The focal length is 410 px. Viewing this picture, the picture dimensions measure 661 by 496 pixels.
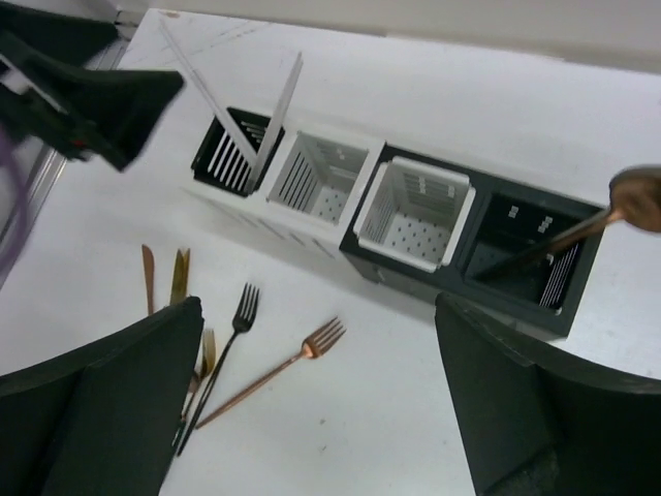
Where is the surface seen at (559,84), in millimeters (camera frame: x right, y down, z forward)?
(269, -197, 478)

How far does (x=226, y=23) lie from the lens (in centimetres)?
63.6

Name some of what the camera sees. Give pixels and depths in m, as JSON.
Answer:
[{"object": "black fork", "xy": [222, 352], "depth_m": 0.487}, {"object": "copper fork", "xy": [271, 375], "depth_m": 0.467}, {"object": "copper spoon", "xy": [632, 202], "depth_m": 0.267}]

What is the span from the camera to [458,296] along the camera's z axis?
321 millimetres

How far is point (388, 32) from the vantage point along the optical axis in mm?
556

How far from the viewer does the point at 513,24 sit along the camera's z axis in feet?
1.55

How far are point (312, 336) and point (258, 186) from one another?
182 mm

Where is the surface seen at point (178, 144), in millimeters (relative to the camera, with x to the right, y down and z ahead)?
(-226, -156, 595)

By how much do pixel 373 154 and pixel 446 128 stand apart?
179mm

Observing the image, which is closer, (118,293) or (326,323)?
(326,323)

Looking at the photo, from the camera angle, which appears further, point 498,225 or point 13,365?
point 13,365

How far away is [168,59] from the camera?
64.7 centimetres

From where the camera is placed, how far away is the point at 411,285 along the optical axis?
0.37 m

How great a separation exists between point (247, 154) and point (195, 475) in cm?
36.6

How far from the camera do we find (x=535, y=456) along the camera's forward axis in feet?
0.25

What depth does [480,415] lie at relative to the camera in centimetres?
10.4

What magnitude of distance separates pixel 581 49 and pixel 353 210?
35.9 cm

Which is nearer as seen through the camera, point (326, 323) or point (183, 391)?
point (183, 391)
